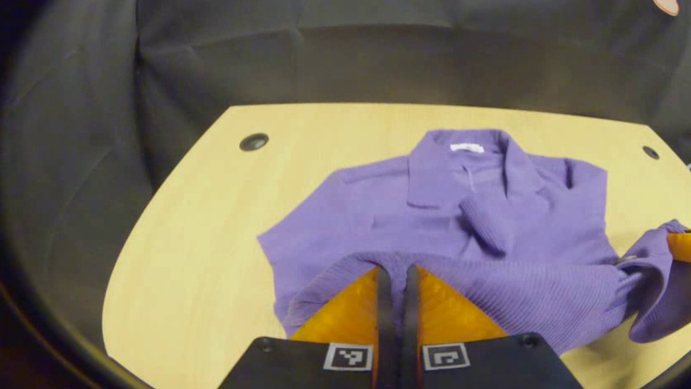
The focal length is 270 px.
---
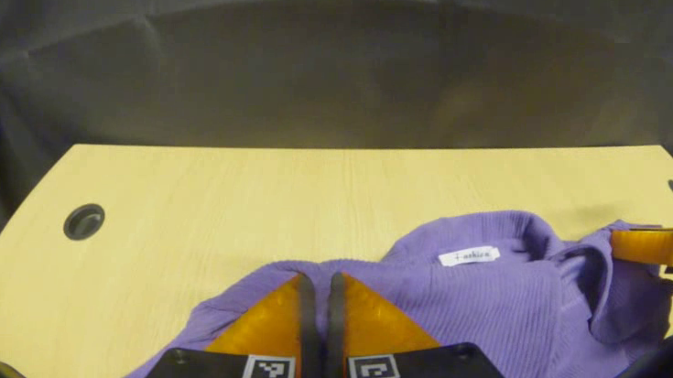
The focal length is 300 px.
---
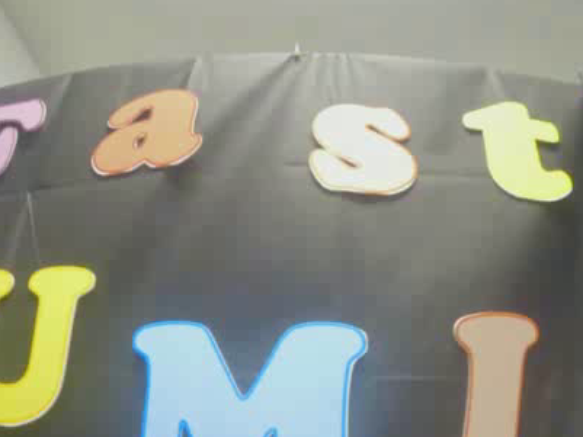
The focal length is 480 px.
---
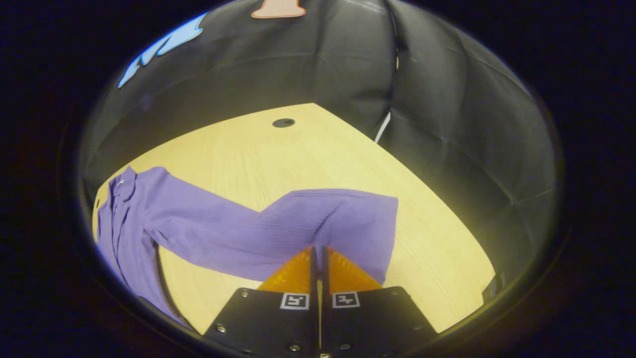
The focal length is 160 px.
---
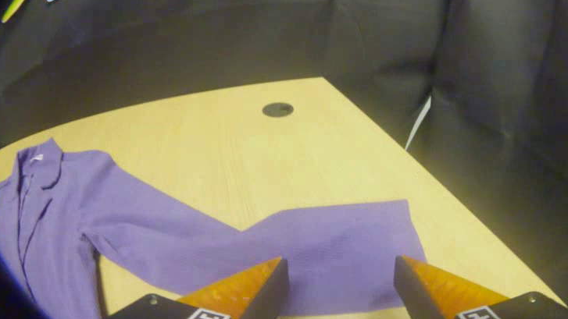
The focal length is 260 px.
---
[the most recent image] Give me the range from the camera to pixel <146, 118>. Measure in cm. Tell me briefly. Along the camera's viewing axis, pixel <146, 118> is 46.5 cm out.
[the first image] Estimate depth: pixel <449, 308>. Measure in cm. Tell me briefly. The z-distance from the camera to pixel <449, 308> is 10.1 cm.
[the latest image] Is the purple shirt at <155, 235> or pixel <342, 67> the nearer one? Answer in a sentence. In the comparison between the purple shirt at <155, 235> and pixel <342, 67>, the closer to the camera is the purple shirt at <155, 235>.
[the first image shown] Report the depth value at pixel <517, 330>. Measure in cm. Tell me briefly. Measured from the camera, pixel <517, 330> is 11.2 cm away.
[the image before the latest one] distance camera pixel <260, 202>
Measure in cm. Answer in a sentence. Relative to the camera, pixel <260, 202> sits at a depth of 21.2 cm.
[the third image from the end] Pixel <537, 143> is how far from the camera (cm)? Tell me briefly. The camera depth at pixel <537, 143> is 93.8 cm.
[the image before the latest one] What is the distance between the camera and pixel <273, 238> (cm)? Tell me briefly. From the lens, pixel <273, 238> is about 16.8 cm away.
